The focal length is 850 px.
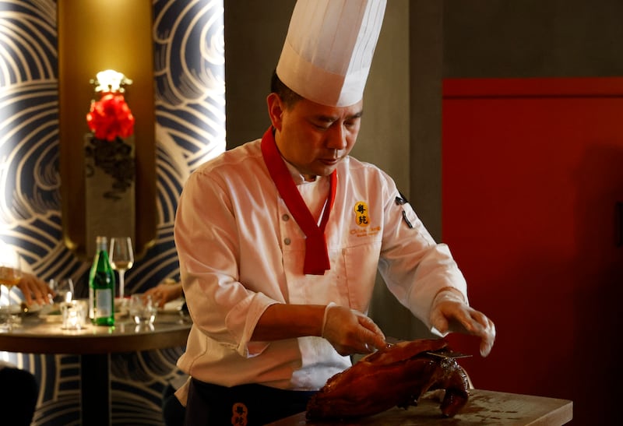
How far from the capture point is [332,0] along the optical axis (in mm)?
1881

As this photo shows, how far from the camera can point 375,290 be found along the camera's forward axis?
3049 mm

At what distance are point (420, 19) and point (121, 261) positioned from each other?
5.86 feet

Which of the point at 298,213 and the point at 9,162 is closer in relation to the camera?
the point at 298,213

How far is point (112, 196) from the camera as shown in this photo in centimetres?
511

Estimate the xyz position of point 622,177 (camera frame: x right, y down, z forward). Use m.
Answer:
(1.47, -0.17, 4.02)

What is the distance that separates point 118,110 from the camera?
4.99 m

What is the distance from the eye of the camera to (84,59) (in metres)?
5.09

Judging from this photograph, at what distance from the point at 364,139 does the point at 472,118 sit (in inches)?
42.4

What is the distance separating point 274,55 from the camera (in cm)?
326

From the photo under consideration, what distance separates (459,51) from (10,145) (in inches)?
104

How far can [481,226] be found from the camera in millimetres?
3961

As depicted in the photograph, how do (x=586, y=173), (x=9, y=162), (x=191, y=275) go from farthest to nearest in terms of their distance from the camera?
(x=9, y=162), (x=586, y=173), (x=191, y=275)

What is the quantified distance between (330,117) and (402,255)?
1.42 feet

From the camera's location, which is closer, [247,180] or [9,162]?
[247,180]

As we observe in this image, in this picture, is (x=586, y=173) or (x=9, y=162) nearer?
(x=586, y=173)

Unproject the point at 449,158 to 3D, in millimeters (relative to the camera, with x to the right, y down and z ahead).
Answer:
(646, -255, 3963)

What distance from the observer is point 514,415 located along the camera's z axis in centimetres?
162

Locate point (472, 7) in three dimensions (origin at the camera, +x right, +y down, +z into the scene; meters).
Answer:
(0.87, -1.12, 4.60)

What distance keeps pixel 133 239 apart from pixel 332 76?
3.53m

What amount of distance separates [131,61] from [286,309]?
12.3 feet

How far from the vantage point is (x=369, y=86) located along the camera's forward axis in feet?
10.1

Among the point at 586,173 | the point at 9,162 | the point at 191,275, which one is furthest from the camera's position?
the point at 9,162
